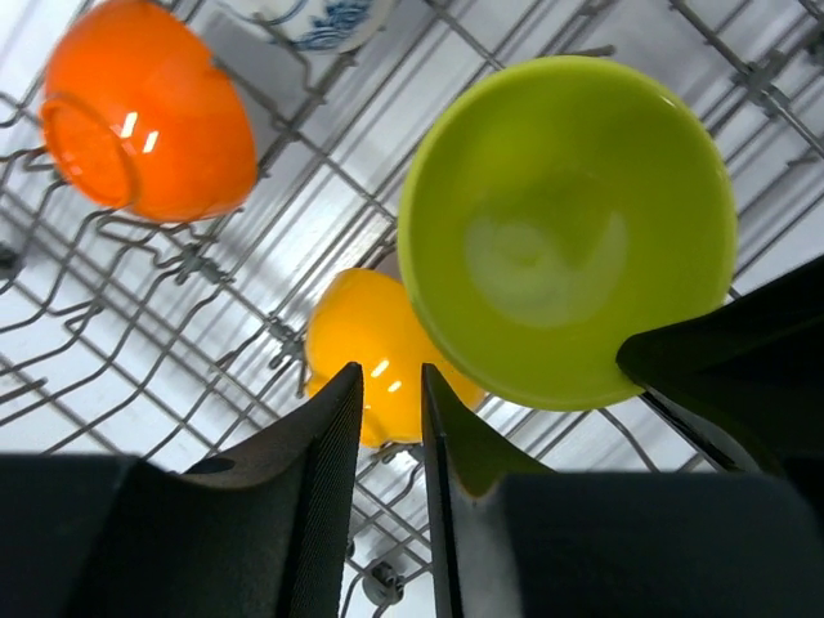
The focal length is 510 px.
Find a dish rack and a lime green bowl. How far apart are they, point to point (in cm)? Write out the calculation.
Dish rack: at (152, 337), depth ≈ 38.4 cm
Lime green bowl: at (568, 225), depth ≈ 19.8 cm
Gap across the image ≈ 26.5 cm
Depth gap = 38.4 − 19.8 = 18.6 cm
Distance = √(gap across the image² + depth gap²) = √(26.5² + 18.6²) = 32.4 cm
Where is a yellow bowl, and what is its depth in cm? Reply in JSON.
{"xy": [365, 322], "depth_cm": 24.7}
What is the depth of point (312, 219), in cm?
35.7
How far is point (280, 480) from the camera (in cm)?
6.8
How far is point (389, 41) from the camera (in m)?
0.32
